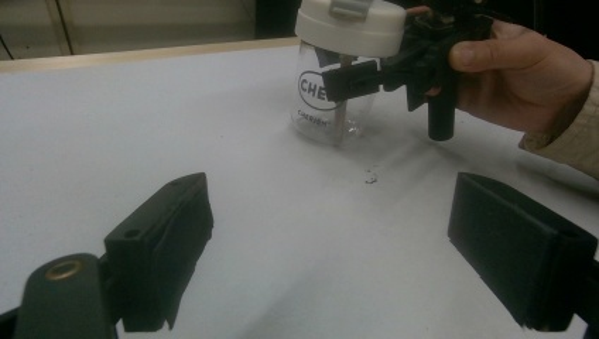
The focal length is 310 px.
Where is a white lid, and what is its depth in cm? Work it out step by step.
Location: (348, 34)
Edges: (295, 28), (403, 28)
Apparent span = 403 − 295 = 108 px
Physical span ≈ 7.7 cm
Distance from the camera = focal length × physical span / apparent span = 310 × 7.7 / 108 = 22.1 cm
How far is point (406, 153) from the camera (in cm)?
29.4
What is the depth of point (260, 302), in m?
0.153
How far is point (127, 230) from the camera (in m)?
0.062
